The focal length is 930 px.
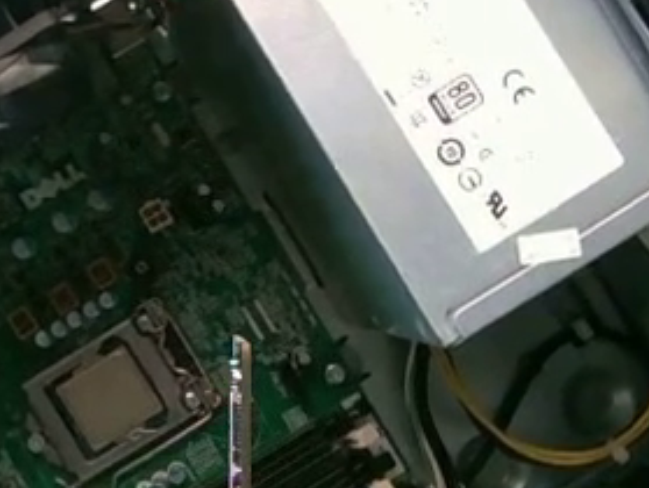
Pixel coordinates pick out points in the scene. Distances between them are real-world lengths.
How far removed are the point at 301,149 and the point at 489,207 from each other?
57 mm

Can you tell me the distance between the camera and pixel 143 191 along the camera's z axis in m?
0.36

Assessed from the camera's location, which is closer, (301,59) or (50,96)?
(301,59)

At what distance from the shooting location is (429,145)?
0.23 metres

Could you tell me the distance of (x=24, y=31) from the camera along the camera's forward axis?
0.718 feet

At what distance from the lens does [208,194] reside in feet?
1.20

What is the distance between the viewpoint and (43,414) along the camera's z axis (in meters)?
0.35

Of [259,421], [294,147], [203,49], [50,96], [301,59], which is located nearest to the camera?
[301,59]

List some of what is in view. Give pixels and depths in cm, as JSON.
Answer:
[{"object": "power supply", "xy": [466, 98], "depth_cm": 23.5}]

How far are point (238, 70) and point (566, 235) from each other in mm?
109

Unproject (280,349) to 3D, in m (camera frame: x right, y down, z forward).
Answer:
(-0.018, 0.042, 0.367)

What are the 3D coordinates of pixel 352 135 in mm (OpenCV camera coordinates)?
(6, -26, 231)

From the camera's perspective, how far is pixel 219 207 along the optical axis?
35.7 centimetres

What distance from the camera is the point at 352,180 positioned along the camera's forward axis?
9.08 inches

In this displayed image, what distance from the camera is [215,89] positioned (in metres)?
0.37

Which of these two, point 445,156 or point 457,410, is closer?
point 445,156

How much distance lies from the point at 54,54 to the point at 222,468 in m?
0.18

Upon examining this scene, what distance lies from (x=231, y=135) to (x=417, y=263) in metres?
0.17
